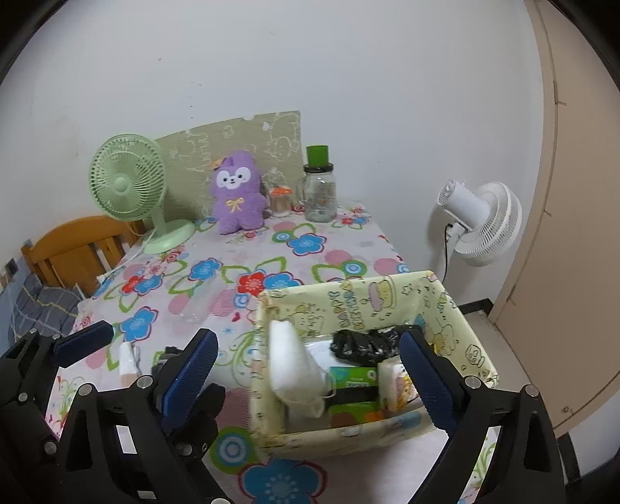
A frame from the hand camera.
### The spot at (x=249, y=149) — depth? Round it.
Estimated at 60 cm.

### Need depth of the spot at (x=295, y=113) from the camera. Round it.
It's 56 cm away.

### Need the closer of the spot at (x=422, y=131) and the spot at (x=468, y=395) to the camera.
That's the spot at (x=468, y=395).

